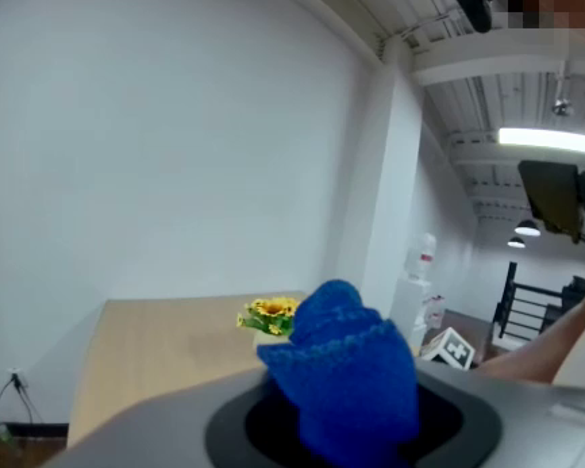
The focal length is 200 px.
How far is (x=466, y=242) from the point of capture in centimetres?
319.8

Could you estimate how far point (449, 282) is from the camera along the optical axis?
2861mm

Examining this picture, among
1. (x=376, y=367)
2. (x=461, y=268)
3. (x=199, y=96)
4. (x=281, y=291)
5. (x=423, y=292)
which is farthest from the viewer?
(x=461, y=268)

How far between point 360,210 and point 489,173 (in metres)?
3.454

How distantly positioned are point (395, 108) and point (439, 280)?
8.785 ft

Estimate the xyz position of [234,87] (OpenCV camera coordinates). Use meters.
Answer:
(-0.290, -0.678, 0.862)

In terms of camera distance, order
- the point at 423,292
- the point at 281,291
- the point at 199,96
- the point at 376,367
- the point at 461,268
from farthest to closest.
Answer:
the point at 461,268, the point at 423,292, the point at 281,291, the point at 199,96, the point at 376,367

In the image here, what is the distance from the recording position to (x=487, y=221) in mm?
3273

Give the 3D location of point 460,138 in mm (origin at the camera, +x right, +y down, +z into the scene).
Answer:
(2268, -1436, 2160)

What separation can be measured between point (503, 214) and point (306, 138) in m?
4.821

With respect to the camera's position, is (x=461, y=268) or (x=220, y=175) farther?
(x=461, y=268)

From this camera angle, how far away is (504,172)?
2.284m

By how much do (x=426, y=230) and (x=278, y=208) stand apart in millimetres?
1984

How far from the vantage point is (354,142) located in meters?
1.298

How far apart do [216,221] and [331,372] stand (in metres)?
0.916

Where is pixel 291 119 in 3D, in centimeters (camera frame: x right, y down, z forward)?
(-2.4, -60.8, 103.6)

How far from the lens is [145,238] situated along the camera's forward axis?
744mm

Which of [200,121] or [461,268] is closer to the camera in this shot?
[200,121]

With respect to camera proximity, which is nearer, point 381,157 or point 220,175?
point 220,175

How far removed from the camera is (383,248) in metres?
1.235

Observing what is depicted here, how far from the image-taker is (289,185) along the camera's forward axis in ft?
3.542

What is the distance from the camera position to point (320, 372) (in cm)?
6.2

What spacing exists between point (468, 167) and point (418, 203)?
2041 mm
